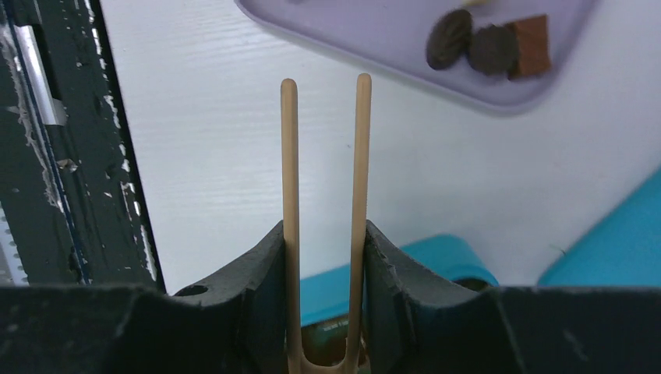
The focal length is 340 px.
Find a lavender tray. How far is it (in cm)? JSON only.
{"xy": [377, 30], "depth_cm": 21.9}
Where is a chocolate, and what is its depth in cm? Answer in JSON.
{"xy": [448, 40], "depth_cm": 20.2}
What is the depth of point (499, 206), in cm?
23.8
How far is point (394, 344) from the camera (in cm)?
6.8
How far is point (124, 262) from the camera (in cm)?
27.3
